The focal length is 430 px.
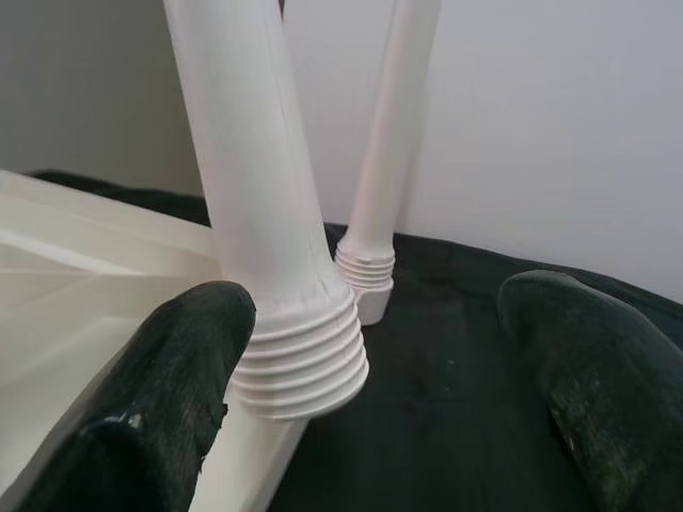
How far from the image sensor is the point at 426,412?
10.90 inches

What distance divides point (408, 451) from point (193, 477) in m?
0.20

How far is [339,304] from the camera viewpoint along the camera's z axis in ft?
0.51

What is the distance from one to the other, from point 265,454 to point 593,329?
15.0cm

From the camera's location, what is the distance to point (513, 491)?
223 mm

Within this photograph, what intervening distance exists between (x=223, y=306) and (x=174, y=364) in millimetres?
20

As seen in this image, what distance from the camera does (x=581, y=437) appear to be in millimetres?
69

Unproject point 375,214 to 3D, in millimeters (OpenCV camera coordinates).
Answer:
(26, -27, 337)

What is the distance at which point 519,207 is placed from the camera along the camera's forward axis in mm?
540

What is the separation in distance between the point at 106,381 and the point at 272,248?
7.9 cm

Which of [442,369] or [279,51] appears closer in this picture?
[279,51]

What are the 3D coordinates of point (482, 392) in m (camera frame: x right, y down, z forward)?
(0.100, 0.100, 0.305)

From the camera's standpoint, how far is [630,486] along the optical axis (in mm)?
60

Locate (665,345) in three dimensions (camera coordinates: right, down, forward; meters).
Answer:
(0.049, 0.014, 0.065)

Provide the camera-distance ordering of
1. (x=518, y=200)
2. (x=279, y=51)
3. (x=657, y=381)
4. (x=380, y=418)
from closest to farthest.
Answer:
1. (x=657, y=381)
2. (x=279, y=51)
3. (x=380, y=418)
4. (x=518, y=200)

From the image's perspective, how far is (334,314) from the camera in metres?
0.15

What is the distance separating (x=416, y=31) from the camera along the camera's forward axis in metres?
0.28

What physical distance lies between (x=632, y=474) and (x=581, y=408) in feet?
0.04

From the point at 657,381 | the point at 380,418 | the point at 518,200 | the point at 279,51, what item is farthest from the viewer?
the point at 518,200

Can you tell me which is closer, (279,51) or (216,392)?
(216,392)

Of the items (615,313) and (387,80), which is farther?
(387,80)

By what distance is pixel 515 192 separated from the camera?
21.08 inches

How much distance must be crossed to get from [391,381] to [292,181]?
202mm
